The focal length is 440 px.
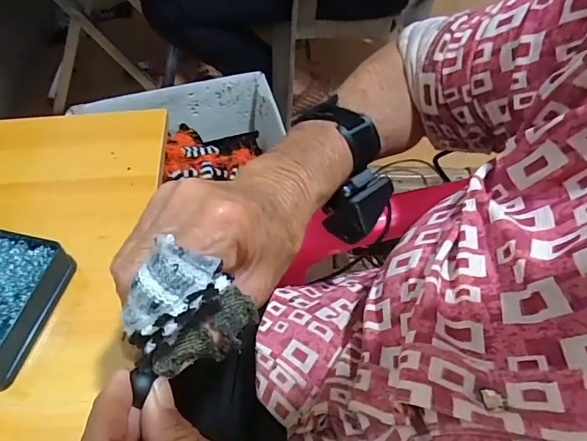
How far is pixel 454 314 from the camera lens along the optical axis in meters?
0.222

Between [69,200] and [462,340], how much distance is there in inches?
13.41

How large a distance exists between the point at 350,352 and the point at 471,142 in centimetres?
18.4

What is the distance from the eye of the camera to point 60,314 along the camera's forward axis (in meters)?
0.323

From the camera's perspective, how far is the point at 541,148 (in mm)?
236

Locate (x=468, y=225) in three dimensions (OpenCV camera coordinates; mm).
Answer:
(90, 3, 245)

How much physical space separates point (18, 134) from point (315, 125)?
32.9cm

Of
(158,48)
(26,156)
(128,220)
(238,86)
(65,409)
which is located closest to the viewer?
(65,409)

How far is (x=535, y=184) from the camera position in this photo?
0.242 meters

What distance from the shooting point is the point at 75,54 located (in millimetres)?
1076

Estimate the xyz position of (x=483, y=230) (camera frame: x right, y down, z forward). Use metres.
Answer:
(0.097, 0.005, 0.243)

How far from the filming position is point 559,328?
0.641 feet

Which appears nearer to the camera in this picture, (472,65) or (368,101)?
(472,65)

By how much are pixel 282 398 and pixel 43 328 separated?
0.188 meters

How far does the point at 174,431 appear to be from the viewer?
190mm

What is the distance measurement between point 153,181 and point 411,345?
0.938ft

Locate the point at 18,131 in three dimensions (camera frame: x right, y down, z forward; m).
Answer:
(-0.293, -0.095, 0.437)

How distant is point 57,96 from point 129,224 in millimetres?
961

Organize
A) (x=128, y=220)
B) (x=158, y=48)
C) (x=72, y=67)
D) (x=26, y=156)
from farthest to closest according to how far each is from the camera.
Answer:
(x=158, y=48) → (x=72, y=67) → (x=26, y=156) → (x=128, y=220)

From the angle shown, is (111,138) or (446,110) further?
(111,138)

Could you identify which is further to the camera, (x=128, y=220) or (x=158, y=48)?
(x=158, y=48)

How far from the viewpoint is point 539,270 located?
7.96 inches

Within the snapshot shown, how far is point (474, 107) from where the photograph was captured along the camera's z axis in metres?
0.313
